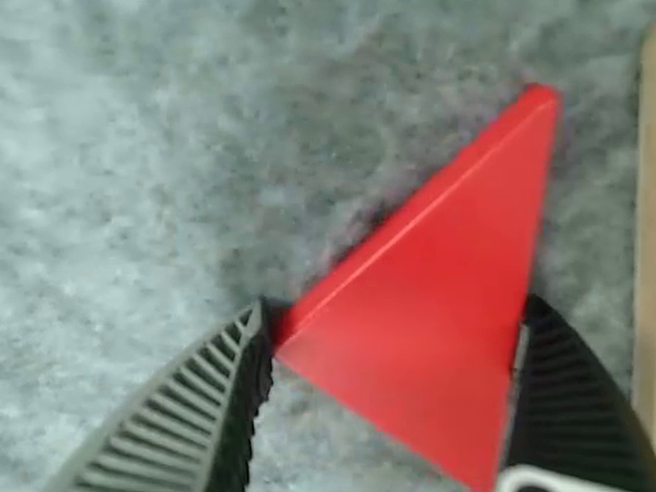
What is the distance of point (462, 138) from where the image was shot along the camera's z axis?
9.9 cm

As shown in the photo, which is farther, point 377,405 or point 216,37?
point 377,405

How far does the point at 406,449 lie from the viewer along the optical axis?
0.14 meters

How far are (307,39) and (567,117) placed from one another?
0.05 m

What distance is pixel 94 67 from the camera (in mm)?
92

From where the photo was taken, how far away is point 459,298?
0.356 ft

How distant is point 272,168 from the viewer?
0.10 meters

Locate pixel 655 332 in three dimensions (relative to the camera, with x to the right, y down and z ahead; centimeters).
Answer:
(6.4, 1.7, 11.2)

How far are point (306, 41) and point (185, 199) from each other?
1.39 inches

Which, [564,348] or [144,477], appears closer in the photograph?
[144,477]

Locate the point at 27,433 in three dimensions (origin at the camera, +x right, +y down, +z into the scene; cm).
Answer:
(-6.8, 4.2, 13.1)

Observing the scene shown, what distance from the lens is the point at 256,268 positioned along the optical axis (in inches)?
4.36

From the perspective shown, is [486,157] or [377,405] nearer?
[486,157]

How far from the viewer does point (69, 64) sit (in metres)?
0.09

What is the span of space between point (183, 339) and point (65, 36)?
0.198ft

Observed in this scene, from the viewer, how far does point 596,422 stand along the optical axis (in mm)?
87

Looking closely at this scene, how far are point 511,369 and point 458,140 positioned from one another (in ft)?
0.16

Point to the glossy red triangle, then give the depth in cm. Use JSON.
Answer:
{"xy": [438, 323], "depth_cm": 11.2}
